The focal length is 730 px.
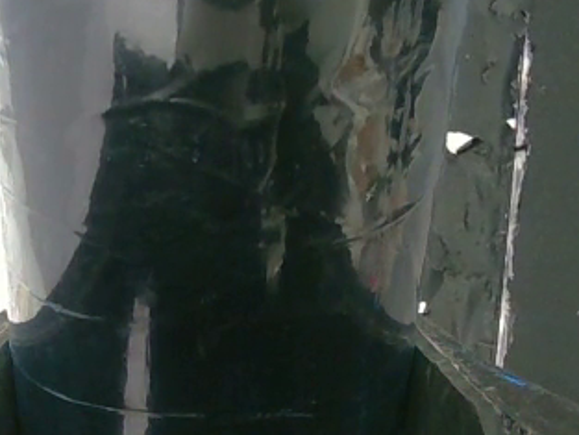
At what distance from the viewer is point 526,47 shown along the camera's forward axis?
16.12 inches

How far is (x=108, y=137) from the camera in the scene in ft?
0.264

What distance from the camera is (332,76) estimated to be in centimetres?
8.1

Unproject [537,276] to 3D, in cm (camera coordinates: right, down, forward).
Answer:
(12.1, 2.9, 36.8)

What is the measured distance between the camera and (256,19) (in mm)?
75

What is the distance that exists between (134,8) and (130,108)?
0.011 metres

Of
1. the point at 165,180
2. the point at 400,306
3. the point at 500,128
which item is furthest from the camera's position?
the point at 500,128

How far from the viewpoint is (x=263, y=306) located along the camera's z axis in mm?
89

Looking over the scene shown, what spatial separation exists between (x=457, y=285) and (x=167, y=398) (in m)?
0.289

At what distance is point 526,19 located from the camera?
1.361 feet

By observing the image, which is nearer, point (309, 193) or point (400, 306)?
point (309, 193)

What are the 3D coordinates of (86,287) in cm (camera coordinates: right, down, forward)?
(-2.6, 0.9, 8.9)

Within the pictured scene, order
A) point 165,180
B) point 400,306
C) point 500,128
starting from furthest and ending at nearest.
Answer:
point 500,128
point 400,306
point 165,180

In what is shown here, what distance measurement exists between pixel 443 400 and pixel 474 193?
0.283 metres

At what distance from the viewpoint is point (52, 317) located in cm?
9.4

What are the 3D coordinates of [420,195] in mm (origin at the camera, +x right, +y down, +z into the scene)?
(17, -3, 99)

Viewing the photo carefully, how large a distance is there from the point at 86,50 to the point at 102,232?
2.1 centimetres

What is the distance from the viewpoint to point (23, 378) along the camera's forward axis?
10.7 centimetres

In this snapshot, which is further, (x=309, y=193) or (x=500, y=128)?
(x=500, y=128)

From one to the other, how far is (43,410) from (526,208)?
1.046ft

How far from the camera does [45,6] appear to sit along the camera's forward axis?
3.07 inches
